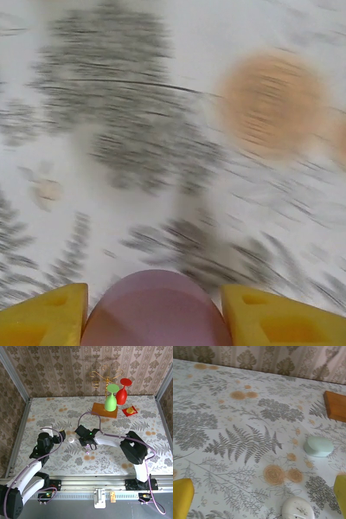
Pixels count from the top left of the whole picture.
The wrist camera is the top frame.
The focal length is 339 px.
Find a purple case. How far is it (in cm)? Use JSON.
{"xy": [153, 329], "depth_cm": 7.8}
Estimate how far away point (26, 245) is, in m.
0.129
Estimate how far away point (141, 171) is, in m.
0.130
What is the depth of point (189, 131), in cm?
13.1
